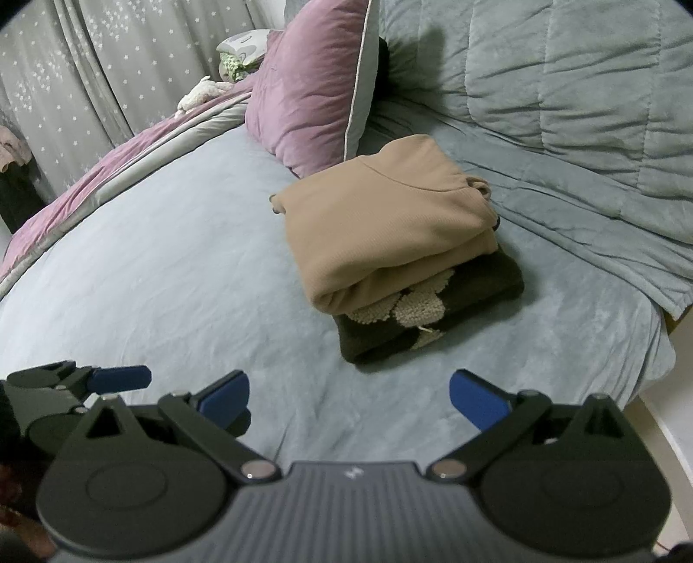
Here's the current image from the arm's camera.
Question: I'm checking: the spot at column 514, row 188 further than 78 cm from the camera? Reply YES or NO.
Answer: NO.

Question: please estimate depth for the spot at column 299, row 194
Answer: 31.8 cm or so.

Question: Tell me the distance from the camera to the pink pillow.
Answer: Close to 39.0 cm.

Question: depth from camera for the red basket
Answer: I can't see the red basket here.

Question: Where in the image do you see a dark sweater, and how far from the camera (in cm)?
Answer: column 472, row 299, 26.7 cm

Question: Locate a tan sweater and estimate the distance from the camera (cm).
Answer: column 385, row 230, 24.1 cm

